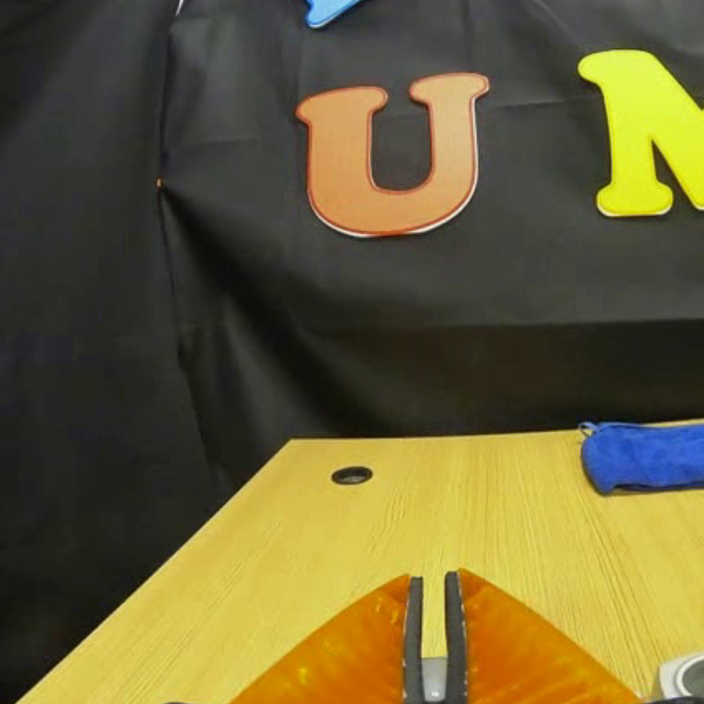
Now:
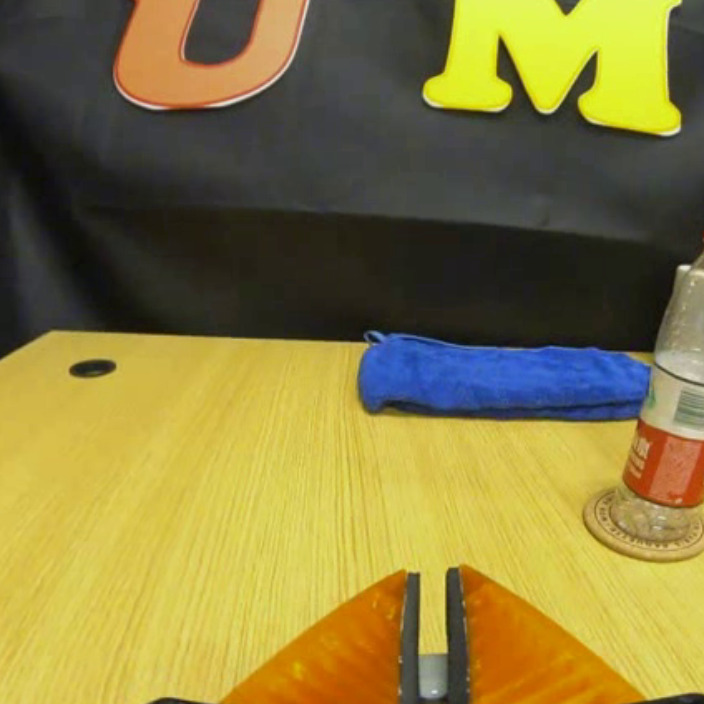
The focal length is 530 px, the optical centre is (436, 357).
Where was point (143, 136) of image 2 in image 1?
[356, 263]
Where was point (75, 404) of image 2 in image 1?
[345, 509]
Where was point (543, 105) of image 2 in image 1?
[700, 201]
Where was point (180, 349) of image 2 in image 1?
[420, 451]
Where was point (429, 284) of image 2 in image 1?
[629, 374]
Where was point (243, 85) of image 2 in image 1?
[439, 210]
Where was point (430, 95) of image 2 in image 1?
[605, 205]
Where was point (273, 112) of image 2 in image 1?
[469, 232]
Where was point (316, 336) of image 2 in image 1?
[533, 428]
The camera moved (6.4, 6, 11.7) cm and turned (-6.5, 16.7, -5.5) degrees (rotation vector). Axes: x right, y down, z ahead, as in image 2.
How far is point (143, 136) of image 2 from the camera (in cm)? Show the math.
Match in image 1: (356, 263)
Lens distortion: too large to triangulate
Depth: about 55.1 cm
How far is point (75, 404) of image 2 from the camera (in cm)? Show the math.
Match in image 1: (345, 509)
Lens distortion: too large to triangulate
Depth: about 40.0 cm
